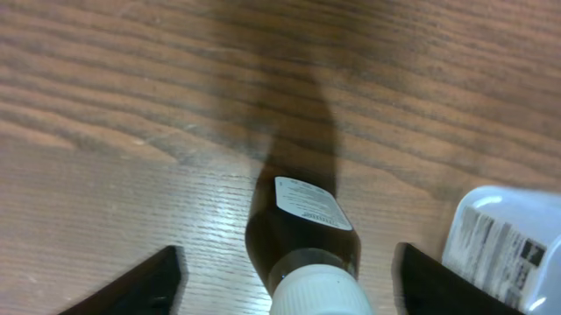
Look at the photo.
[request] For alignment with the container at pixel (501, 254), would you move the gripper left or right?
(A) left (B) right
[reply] B
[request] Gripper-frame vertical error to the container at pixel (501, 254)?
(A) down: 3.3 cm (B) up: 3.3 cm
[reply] A
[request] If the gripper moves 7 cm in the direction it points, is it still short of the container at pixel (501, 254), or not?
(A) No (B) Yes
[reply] A
